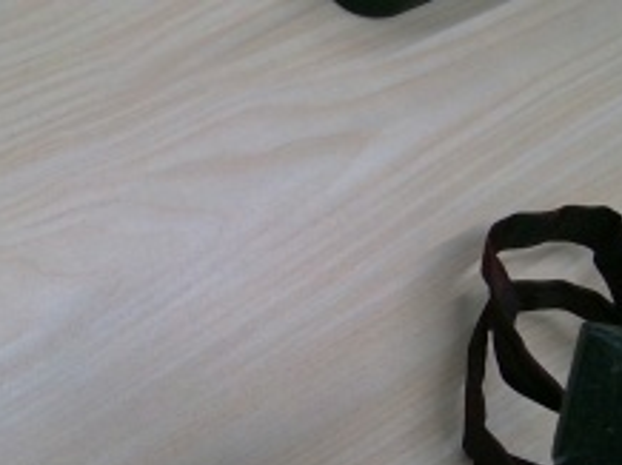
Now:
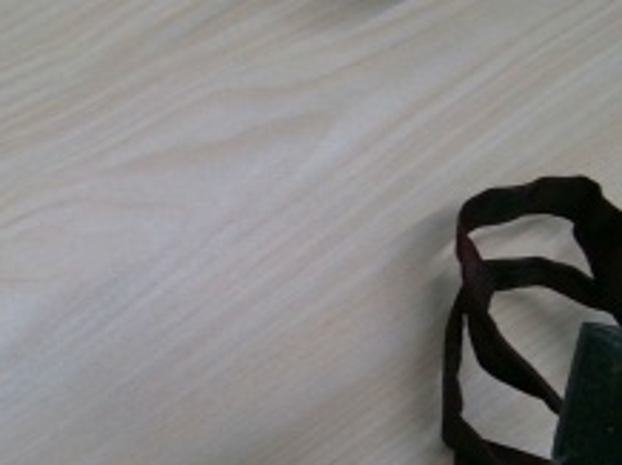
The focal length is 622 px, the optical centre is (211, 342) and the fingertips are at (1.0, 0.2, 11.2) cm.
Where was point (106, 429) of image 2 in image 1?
[138, 422]
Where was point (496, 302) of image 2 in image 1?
[521, 321]
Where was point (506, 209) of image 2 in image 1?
[530, 234]
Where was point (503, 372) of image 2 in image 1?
[526, 386]
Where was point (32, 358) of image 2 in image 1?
[69, 348]
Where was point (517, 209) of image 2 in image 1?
[541, 235]
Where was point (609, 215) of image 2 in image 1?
out of view
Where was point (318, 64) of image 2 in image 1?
[354, 86]
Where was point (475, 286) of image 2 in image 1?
[502, 302]
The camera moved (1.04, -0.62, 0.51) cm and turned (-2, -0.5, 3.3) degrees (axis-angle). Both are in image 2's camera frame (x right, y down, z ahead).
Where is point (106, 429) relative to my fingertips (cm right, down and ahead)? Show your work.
In image 1: (138, 422)
Lens distortion: small
Without the rotation = (138, 422) rotated by (2, 0.5, -3.3) degrees = (148, 404)
Parallax in x = 148 - 106 = 42 px
Pixels from centre = 148 - 211 = -63 px
Depth = (focal length * move right - pixels from centre * move ahead) / parallax = (622 * 1.04 - (-63) * 0.51) / 42 = (646.88 - (-32.13)) / 42 = 679.01 / 42 = 16.2 cm
Right of the camera = (x - centre x) * depth / focal length = (106 - 211) * 16.2 / 622 = -2.7 cm
Down from the camera = (y - centre y) * depth / focal length = (429 - 342) * 16.2 / 622 = 2.3 cm
Offset = (right, down, depth) - fingertips = (-2.7, 2.3, 16.2) - (1.0, 0.2, 11.2) = (-3.7, 2.1, 5.0) cm
Would closing now pinch that exact spot? no
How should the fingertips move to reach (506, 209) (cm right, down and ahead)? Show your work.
In image 1: (530, 234)
Lens distortion: small
Without the rotation = (530, 234) rotated by (2, 0.5, -3.3) degrees = (532, 192)
Parallax in x = 532 - 506 = 26 px
Pixels from centre = 532 - 211 = 321 px
Depth = (focal length * move right - pixels from centre * move ahead) / parallax = (622 * 1.04 - 321 * 0.51) / 26 = (646.88 - 163.71) / 26 = 483.17 / 26 = 18.6 cm
Right of the camera = (x - centre x) * depth / focal length = (506 - 211) * 18.6 / 622 = 8.8 cm
Down from the camera = (y - centre y) * depth / focal length = (209 - 342) * 18.6 / 622 = -4.0 cm
Offset = (right, down, depth) - fingertips = (8.8, -4.0, 18.6) - (1.0, 0.2, 11.2) = (7.8, -4.2, 7.4) cm
Would closing now pinch that exact spot? no
